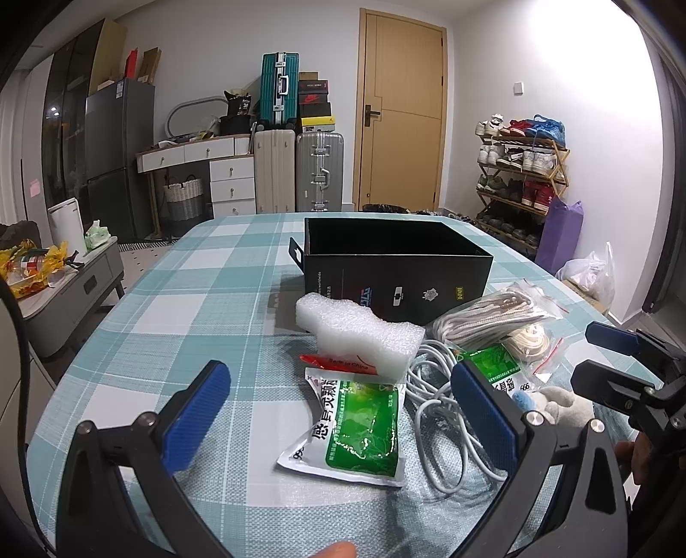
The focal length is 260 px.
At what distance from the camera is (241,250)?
1.311 ft

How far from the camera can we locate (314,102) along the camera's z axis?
5.368 ft

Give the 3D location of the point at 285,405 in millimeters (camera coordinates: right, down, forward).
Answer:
(-38, 80, 161)

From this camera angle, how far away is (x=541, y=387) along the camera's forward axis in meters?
0.164

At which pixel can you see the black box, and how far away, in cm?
(397, 266), 20.1 cm

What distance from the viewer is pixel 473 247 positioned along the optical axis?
0.246 meters

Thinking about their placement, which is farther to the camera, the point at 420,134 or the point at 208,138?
the point at 420,134

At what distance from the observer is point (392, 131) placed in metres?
2.145

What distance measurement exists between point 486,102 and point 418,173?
3.379 ft

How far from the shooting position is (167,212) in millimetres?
1776

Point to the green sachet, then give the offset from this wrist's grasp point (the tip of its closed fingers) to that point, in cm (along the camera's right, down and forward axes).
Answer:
[358, 429], offset (1.0, 4.6, 0.2)

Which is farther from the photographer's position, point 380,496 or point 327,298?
point 327,298

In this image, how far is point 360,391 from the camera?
0.160 metres

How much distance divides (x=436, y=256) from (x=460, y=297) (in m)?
0.055

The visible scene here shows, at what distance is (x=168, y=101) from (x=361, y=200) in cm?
213.7

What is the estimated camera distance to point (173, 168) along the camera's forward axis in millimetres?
1767

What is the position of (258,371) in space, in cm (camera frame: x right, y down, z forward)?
(-6.3, 6.5, 18.6)

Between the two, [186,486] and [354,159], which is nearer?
[186,486]

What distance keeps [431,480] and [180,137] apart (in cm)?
233.4
